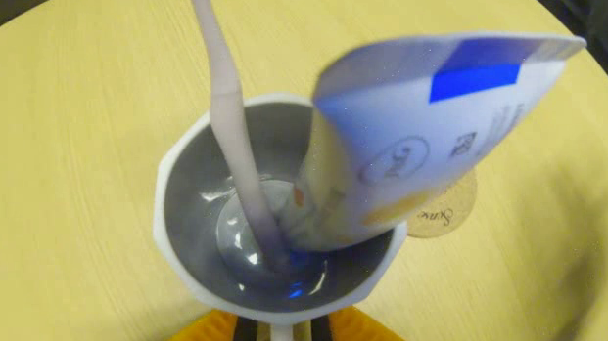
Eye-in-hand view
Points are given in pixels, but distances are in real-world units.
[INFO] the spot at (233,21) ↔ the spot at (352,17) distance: 4.1 inches
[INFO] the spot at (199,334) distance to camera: 3.8 inches
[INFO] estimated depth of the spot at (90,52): 8.1 inches
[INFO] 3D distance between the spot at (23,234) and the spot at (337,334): 8.3 inches
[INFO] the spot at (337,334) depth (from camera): 3.9 inches
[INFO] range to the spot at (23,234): 5.8 inches
